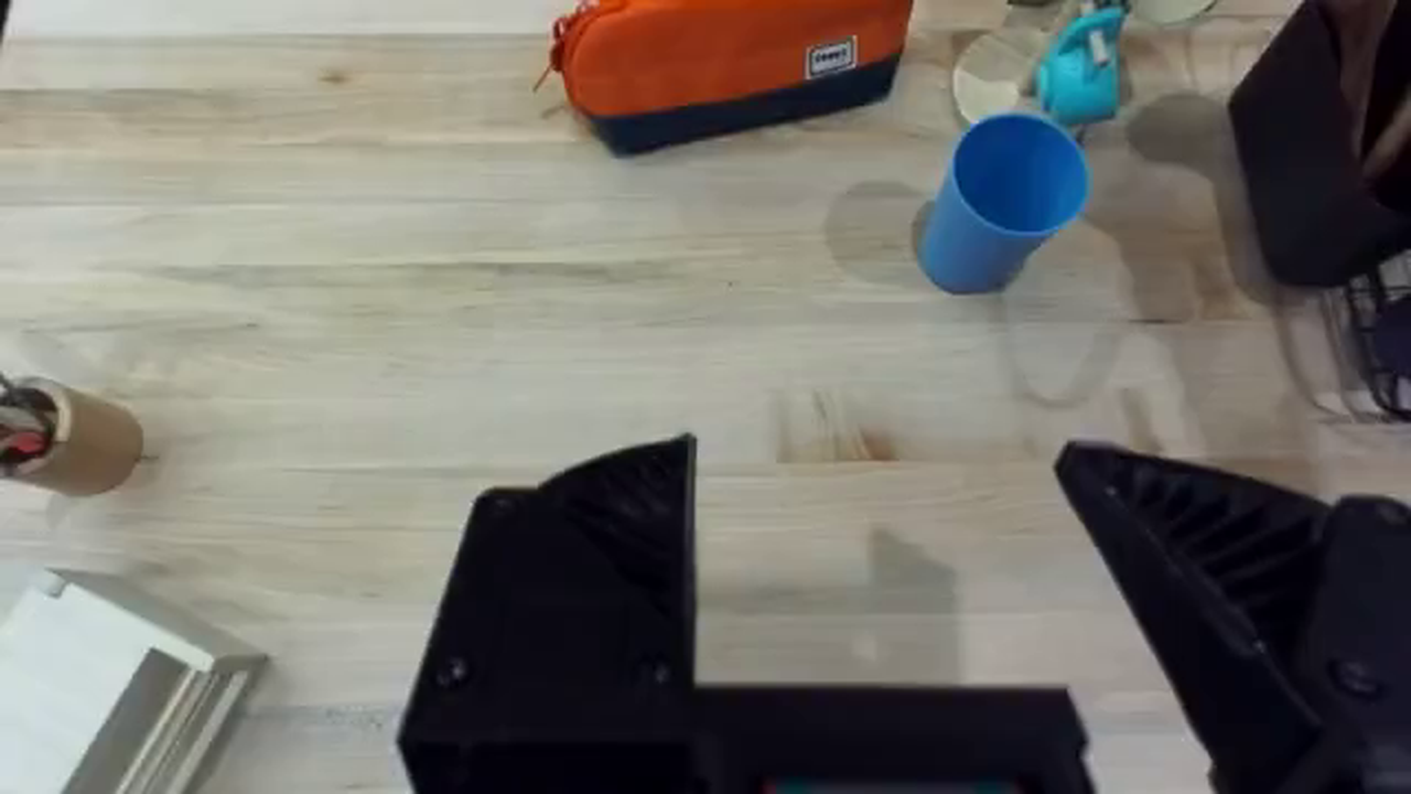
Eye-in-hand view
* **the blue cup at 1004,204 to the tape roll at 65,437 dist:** 57.4cm
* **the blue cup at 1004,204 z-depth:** 50.6cm
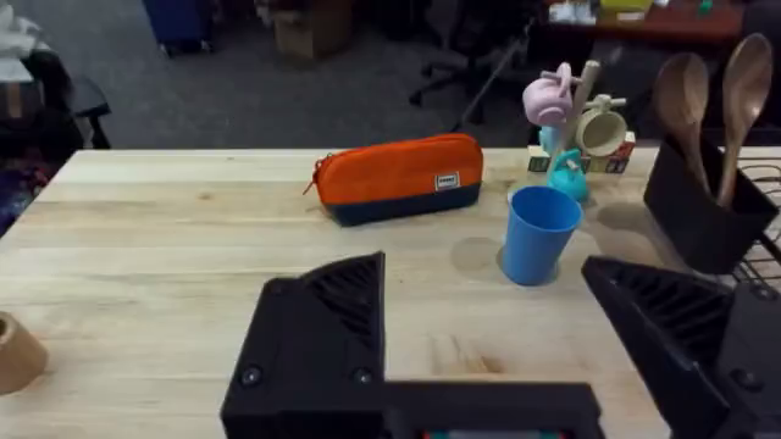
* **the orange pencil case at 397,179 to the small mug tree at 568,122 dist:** 22.5cm
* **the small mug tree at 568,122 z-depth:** 55.4cm
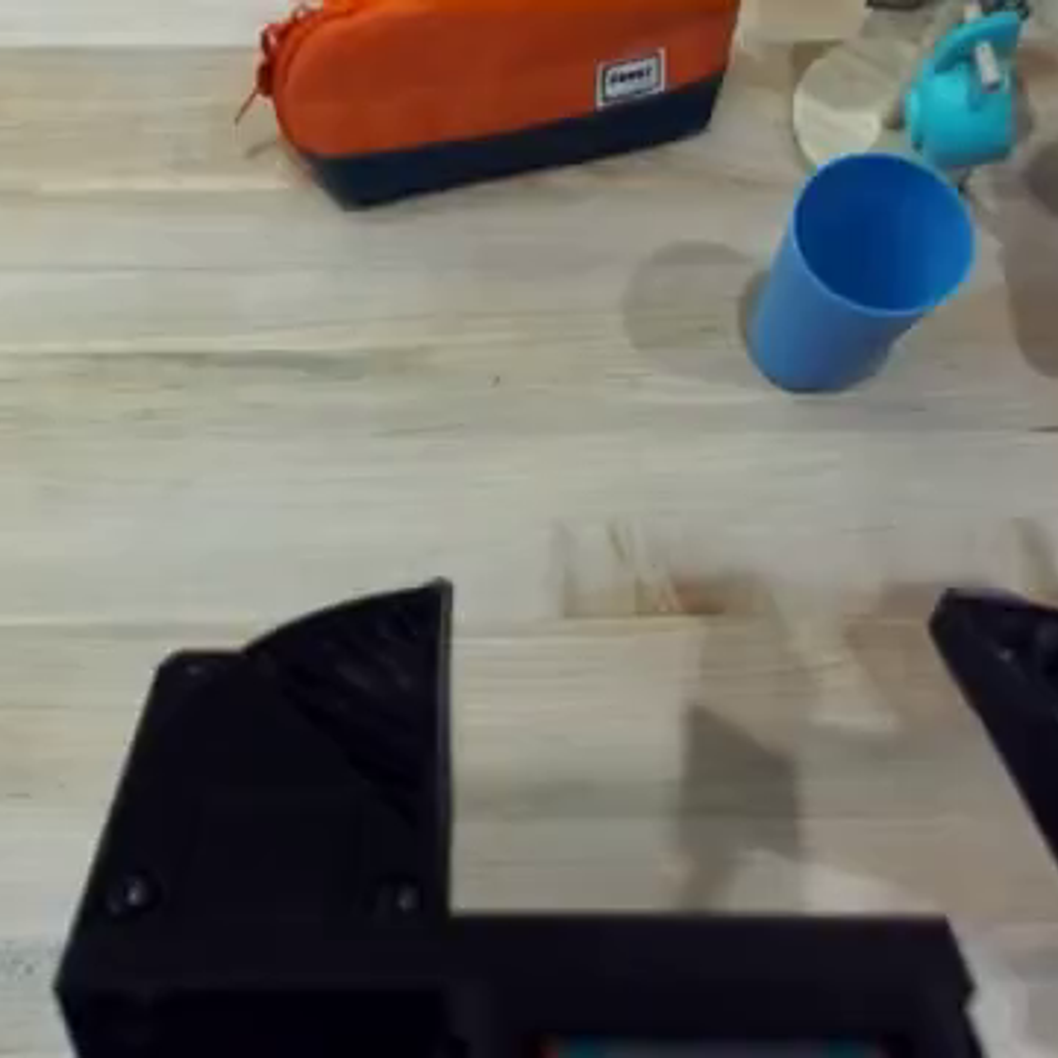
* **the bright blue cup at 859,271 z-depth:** 50.6cm
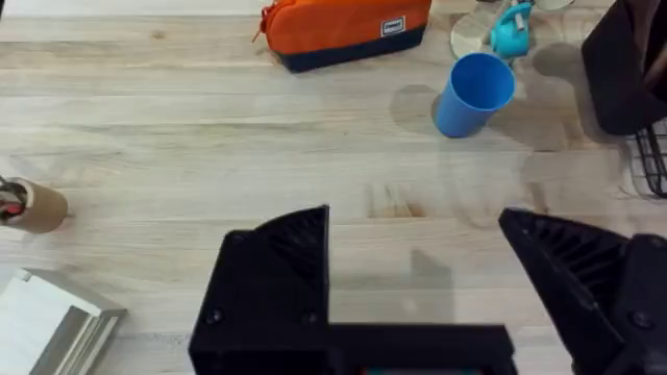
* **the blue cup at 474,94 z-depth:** 50.3cm
